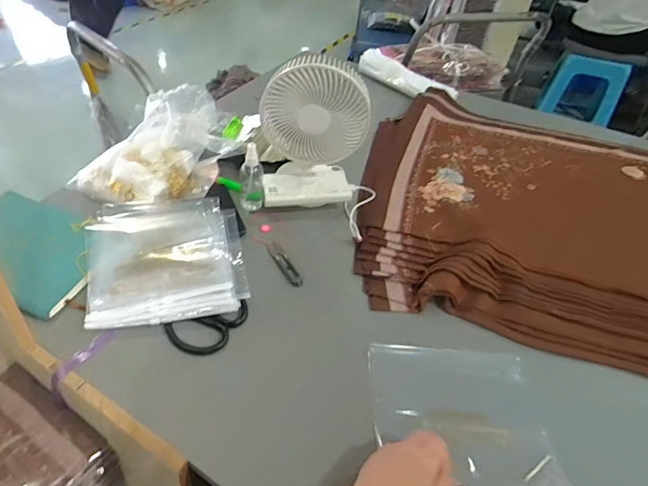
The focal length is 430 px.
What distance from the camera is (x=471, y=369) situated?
615 millimetres

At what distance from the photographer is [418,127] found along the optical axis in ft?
3.479

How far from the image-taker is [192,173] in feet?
2.770

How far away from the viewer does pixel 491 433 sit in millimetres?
571

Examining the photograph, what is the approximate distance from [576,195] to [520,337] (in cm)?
73.8

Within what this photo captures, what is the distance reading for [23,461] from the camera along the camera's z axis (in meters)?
0.518

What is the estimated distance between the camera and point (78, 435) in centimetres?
56.1

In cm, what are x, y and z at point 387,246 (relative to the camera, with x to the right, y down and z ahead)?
(10.4, 0.3, 76.3)

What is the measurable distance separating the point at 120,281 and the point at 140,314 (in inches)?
2.98

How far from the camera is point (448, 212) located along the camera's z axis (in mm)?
850

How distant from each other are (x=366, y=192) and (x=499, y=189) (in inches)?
11.18

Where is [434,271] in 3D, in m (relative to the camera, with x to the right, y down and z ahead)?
(0.170, 0.041, 0.713)

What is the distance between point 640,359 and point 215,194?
0.706 meters

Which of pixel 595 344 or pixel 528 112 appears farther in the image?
pixel 528 112

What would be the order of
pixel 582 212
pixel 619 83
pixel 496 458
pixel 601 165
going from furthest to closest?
pixel 619 83 > pixel 582 212 > pixel 601 165 > pixel 496 458

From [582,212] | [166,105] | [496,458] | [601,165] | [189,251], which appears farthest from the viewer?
[582,212]

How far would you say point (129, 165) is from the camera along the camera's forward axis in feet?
2.426

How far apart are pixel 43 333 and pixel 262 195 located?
0.405 meters

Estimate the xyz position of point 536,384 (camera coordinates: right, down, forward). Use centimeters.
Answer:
(27.5, 18.2, 63.0)

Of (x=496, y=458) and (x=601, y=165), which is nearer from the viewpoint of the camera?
(x=496, y=458)

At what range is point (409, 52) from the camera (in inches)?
52.22

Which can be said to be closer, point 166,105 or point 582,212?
point 166,105

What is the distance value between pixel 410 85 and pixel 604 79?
5.372ft
